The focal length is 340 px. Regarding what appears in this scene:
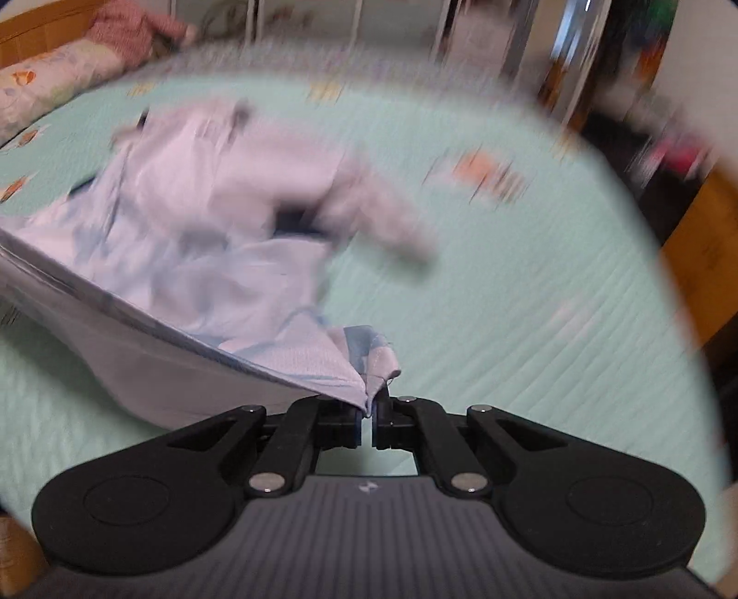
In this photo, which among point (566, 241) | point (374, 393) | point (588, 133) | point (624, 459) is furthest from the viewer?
point (588, 133)

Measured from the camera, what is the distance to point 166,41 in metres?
0.987

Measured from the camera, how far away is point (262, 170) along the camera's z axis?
0.328 m

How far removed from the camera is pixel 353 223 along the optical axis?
0.344 m

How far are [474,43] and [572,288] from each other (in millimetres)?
2199

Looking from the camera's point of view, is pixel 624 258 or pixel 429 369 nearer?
pixel 429 369

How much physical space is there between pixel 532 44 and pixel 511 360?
12.629 ft

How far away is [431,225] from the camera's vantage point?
15.12 inches

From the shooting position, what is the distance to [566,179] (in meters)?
0.574

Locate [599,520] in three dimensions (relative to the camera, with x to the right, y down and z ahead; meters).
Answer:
(0.040, 0.039, 0.042)

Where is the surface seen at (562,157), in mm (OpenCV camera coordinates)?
(445, -339, 662)

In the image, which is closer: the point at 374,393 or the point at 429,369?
the point at 374,393

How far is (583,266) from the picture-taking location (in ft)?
1.276

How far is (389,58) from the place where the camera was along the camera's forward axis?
44.54 inches

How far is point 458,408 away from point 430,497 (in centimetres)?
19.6

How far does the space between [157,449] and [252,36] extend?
2699 mm

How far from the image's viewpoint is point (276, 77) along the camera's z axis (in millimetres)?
755

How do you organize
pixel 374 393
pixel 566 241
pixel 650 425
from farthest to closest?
pixel 566 241 → pixel 650 425 → pixel 374 393

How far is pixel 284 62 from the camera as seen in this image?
0.899 metres

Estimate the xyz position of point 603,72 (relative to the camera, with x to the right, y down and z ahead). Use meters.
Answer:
(1.688, -1.672, 1.640)

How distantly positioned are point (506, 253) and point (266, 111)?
1.658 ft

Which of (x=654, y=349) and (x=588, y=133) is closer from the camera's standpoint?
(x=654, y=349)

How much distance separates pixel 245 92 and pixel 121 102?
36.2 centimetres
